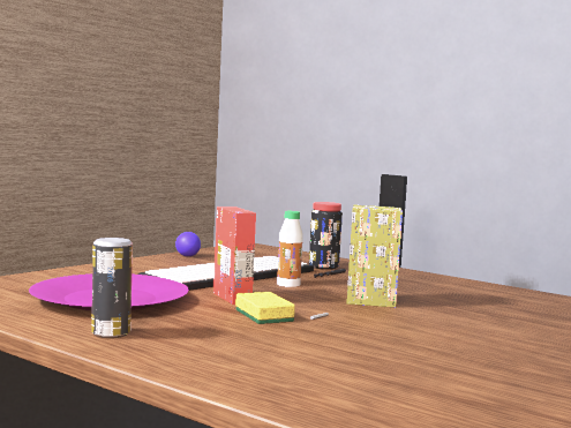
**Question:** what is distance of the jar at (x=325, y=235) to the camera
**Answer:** 1.61 metres.

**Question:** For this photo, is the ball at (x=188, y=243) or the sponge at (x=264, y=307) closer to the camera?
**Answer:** The sponge.

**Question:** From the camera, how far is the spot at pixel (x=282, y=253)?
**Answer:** 1.43 metres.

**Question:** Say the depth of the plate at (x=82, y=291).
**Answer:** 1.29 metres.

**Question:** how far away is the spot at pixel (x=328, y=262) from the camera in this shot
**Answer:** 1.62 metres.

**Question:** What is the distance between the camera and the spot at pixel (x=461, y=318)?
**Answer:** 1.23 metres.

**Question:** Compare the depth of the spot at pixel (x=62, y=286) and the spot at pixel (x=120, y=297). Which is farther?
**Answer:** The spot at pixel (x=62, y=286).

